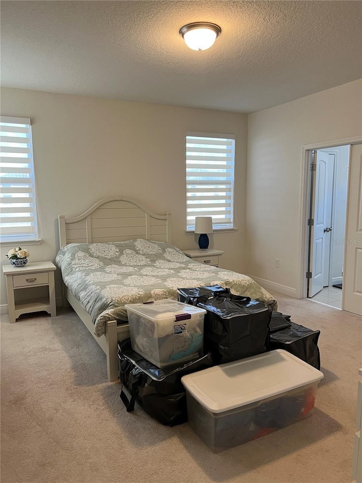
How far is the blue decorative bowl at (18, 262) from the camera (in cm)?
392.6
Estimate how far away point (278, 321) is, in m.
2.799
